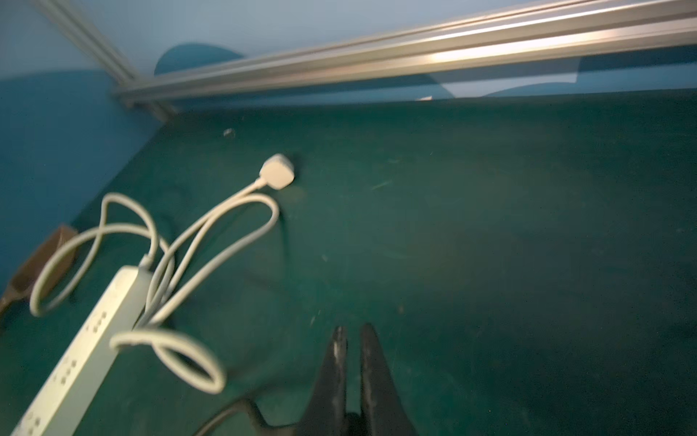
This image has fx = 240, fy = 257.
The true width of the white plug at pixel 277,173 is 4.0 centimetres.
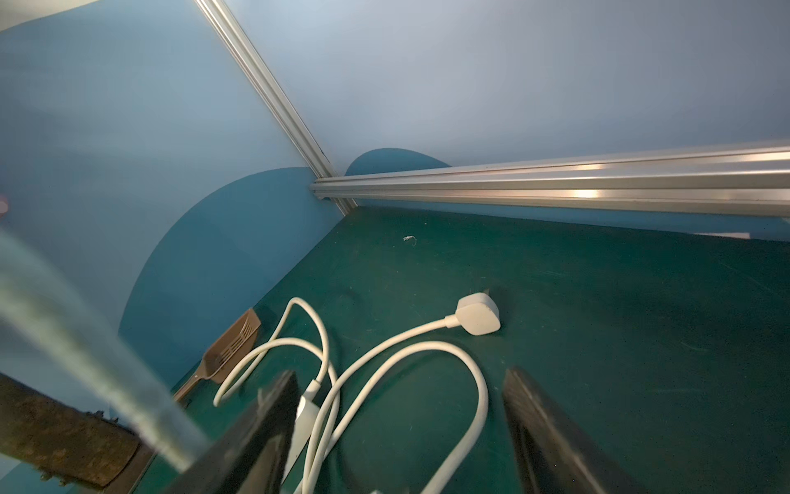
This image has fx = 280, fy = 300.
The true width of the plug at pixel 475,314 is 3.7 centimetres.
